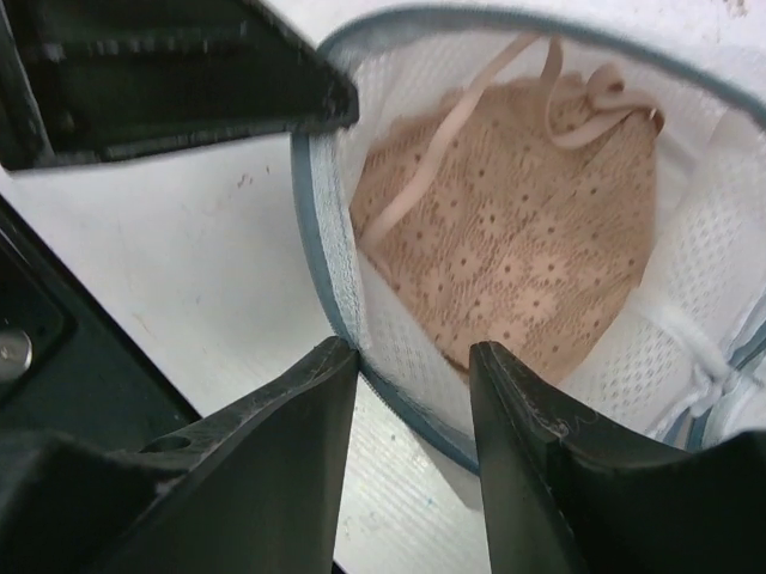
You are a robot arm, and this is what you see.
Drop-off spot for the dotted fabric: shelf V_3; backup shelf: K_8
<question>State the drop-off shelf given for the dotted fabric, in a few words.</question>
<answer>Shelf V_3</answer>
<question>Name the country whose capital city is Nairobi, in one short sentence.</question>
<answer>Nairobi is the capital of Kenya.</answer>
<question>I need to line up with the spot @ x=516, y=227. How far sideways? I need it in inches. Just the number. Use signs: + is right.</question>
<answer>+2.0</answer>
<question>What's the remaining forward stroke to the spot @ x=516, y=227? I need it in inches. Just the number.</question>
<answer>4.2</answer>
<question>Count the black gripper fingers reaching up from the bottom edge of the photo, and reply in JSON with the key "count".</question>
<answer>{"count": 2}</answer>
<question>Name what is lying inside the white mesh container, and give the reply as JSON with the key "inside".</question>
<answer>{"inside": "pinkish-brown dotted fabric with thin straps"}</answer>
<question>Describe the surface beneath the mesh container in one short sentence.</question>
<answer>It is a plain white or pale surface.</answer>
